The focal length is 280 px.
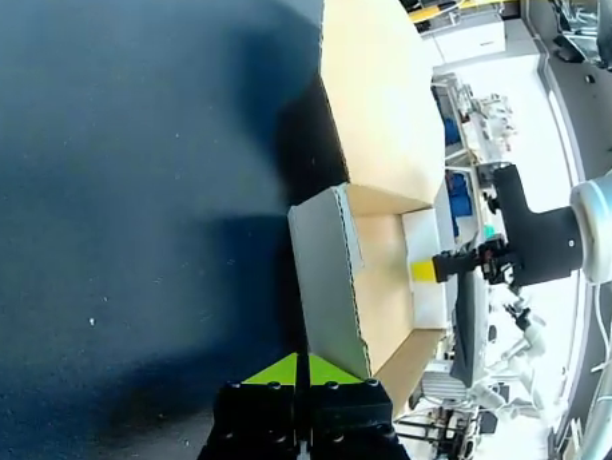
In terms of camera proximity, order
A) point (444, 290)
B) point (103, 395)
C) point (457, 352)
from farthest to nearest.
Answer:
point (457, 352) > point (444, 290) > point (103, 395)

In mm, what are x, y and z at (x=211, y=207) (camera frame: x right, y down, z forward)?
(-40, -10, 117)

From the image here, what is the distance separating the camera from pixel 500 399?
1.219 metres

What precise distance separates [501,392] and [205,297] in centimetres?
251.5

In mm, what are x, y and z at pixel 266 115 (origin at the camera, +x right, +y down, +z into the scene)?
(-22, -66, 153)

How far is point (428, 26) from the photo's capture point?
286.7cm

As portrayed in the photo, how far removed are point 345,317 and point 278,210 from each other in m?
0.067

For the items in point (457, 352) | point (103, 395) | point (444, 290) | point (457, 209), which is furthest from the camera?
point (457, 209)

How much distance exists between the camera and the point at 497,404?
3.906 feet

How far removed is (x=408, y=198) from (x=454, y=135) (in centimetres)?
449.0

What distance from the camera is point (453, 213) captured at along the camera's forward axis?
393.6 cm

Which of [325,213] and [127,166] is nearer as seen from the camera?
[127,166]

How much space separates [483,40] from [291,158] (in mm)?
4635

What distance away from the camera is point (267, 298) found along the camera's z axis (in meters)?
0.134

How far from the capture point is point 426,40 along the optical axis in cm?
301.1

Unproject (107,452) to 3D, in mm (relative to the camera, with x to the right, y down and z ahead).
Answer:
(-71, 77, 57)

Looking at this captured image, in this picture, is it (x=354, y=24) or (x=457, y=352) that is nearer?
(x=354, y=24)

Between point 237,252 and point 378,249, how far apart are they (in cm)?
15.0

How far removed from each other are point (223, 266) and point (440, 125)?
28.5 centimetres

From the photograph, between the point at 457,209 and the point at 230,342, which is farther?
the point at 457,209

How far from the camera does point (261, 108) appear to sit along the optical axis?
150mm

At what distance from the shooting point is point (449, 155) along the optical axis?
12.723ft

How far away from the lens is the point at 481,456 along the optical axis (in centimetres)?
332.1
